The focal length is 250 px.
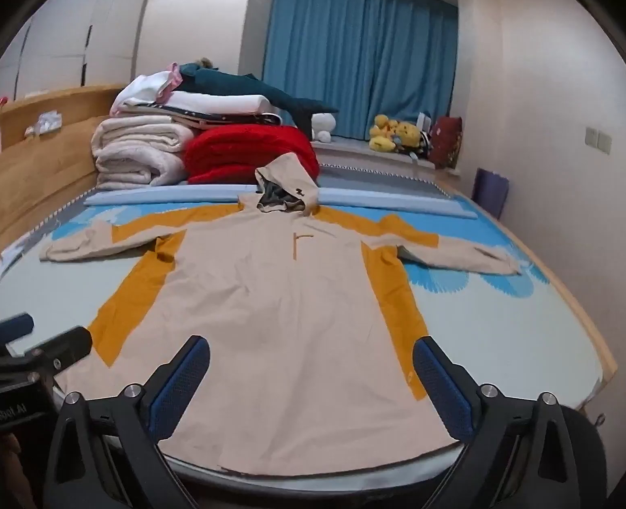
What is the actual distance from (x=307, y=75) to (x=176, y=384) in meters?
2.40

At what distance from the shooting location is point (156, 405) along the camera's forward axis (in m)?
0.06

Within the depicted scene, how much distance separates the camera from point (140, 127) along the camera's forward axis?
55.9cm

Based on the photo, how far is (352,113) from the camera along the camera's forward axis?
6.438ft

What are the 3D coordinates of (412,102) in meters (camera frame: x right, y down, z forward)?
(0.910, -1.401, 1.837)

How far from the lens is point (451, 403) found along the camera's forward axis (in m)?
0.06

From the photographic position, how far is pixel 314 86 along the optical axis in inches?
73.17

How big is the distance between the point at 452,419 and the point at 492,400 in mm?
16

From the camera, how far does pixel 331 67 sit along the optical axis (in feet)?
5.87

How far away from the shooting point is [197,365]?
8.7cm

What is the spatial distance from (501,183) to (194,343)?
1674 millimetres

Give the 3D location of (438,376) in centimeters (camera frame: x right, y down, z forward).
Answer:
(4.7, 4.5, 7.6)

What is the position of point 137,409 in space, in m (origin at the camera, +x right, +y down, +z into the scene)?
(-0.053, 0.046, 0.049)

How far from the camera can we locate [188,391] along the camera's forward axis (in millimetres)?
77

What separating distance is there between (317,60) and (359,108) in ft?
2.01

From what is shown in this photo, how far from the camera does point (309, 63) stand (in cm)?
176.4
